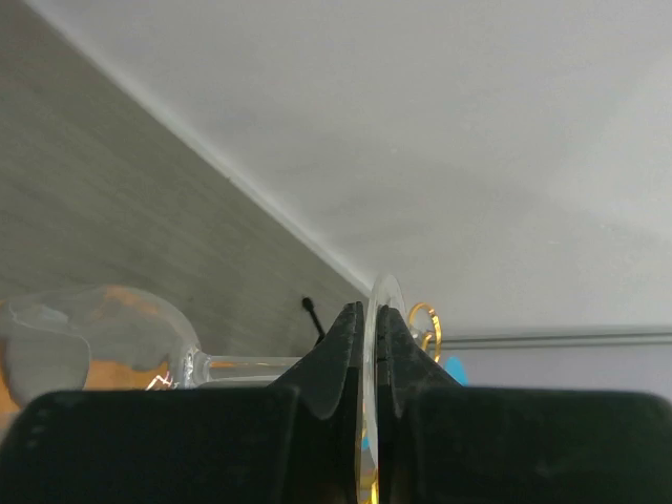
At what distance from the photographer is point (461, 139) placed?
540mm

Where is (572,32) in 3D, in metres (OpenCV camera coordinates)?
(0.218, -0.203, 0.397)

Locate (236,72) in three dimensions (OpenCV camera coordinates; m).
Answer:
(-0.110, -0.200, 0.518)

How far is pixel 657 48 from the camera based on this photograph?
39.3 cm

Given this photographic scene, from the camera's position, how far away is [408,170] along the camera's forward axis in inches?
24.05

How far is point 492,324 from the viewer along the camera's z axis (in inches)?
40.99

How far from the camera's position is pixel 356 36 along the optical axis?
447 millimetres

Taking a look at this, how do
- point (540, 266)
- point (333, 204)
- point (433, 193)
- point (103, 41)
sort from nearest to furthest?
1. point (103, 41)
2. point (433, 193)
3. point (333, 204)
4. point (540, 266)

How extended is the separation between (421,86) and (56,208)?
38.9cm

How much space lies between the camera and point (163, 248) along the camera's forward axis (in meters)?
0.56

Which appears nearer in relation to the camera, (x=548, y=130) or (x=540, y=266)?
(x=548, y=130)

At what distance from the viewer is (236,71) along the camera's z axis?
1.693 feet

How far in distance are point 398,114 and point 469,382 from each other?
2.604ft

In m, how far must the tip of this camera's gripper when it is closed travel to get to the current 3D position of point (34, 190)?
0.42

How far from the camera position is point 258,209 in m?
0.70

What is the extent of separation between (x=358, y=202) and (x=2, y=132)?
1.406ft

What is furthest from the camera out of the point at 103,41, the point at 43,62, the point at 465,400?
the point at 103,41

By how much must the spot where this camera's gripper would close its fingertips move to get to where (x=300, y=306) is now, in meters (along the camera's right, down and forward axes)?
(-0.066, 0.070, 0.608)

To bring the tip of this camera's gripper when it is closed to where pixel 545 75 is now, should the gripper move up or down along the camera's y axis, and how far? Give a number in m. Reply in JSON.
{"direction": "up", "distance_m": 0.199}

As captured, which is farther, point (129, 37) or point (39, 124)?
point (129, 37)

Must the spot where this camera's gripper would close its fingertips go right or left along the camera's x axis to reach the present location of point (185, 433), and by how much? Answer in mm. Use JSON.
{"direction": "left", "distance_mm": 21}

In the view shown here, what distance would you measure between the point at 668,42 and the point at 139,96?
56.3cm

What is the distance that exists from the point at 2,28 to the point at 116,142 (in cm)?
13.1

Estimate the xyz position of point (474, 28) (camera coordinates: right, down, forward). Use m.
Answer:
(0.130, -0.210, 0.414)

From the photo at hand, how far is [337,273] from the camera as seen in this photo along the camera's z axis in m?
0.86

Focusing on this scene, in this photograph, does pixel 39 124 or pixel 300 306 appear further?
pixel 300 306

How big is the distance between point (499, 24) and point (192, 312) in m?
0.47
